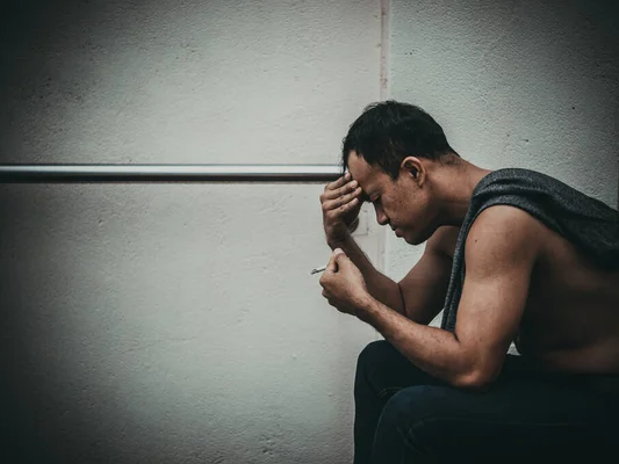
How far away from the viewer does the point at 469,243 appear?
3.87ft

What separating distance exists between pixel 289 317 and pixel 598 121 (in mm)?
1189

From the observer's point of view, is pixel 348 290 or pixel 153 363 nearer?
pixel 348 290

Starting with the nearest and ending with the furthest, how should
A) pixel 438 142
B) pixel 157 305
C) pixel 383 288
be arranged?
pixel 438 142, pixel 383 288, pixel 157 305

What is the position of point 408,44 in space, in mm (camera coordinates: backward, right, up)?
(-1774, 305, 580)

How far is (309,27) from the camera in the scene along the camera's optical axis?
189 centimetres

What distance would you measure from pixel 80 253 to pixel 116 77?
0.61 m

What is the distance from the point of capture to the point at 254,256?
1.95 meters

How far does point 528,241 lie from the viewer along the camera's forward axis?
3.75 feet

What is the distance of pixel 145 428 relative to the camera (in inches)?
80.6

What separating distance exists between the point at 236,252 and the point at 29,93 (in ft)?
2.86

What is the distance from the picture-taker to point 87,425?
2.05 meters

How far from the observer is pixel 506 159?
1826 millimetres

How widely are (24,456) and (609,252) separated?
2.02 m

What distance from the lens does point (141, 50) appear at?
1.91m

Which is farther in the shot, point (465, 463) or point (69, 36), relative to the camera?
point (69, 36)

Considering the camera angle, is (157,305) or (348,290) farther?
(157,305)

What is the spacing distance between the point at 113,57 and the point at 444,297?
4.33ft

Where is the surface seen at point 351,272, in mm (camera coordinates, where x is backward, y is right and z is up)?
(-1339, 97, -93)

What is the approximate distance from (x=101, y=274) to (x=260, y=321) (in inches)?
22.3

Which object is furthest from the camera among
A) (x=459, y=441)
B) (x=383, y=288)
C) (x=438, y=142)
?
(x=383, y=288)

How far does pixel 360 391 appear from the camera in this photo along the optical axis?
1518mm

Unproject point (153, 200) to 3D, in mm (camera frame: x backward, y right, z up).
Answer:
(-1945, -522, 107)
